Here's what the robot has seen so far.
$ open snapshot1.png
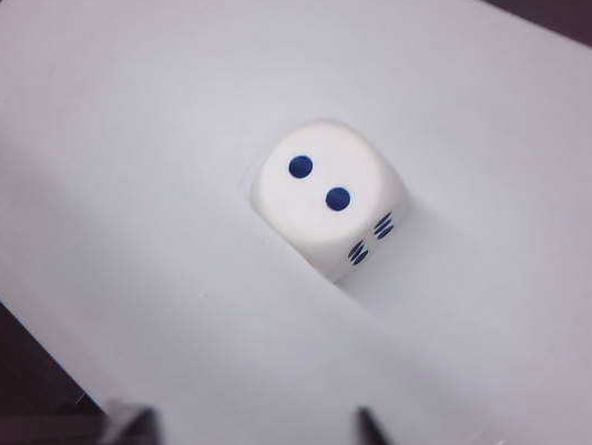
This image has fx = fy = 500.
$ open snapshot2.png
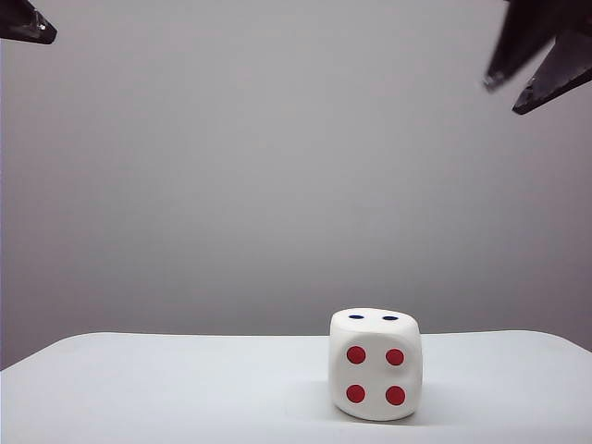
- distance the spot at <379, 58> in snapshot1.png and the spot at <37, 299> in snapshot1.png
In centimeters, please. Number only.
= 35.1
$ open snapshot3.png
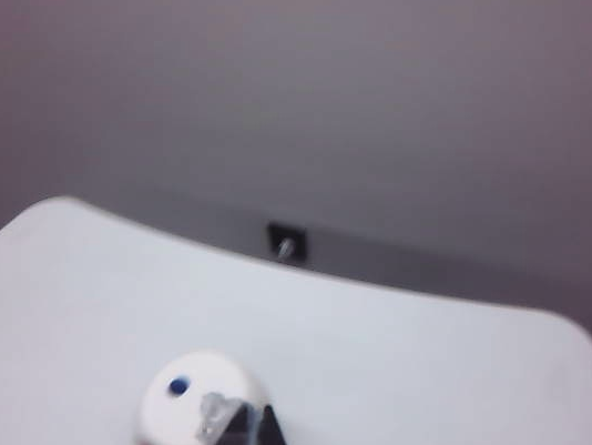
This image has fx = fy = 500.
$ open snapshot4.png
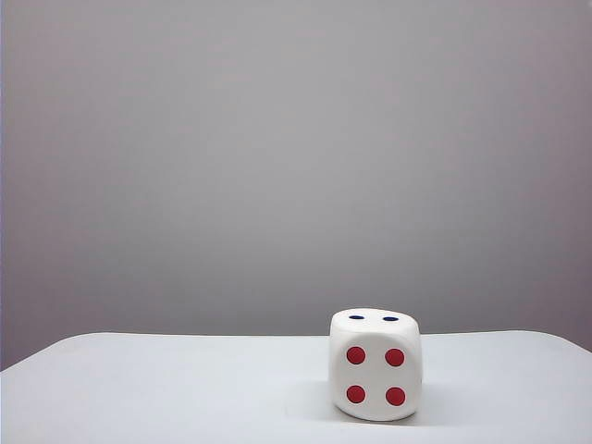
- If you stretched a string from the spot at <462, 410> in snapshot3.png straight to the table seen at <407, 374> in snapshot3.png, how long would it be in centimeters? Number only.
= 5.6
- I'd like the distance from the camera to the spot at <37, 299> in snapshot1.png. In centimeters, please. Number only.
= 42.7
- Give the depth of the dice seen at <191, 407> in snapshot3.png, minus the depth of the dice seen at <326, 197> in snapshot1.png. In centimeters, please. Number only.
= 6.6
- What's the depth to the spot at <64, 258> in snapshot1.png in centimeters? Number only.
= 43.2
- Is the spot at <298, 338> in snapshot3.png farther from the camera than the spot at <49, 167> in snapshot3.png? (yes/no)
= No
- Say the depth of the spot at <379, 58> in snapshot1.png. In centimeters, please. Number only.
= 42.3
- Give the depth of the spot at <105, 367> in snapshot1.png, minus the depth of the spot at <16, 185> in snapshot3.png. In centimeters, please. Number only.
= -99.8
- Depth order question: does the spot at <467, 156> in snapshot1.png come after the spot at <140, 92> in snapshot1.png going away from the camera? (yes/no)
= No
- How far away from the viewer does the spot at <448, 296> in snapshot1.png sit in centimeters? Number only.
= 36.0
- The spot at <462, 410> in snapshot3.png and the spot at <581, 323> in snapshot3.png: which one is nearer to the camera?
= spot at <462, 410> in snapshot3.png
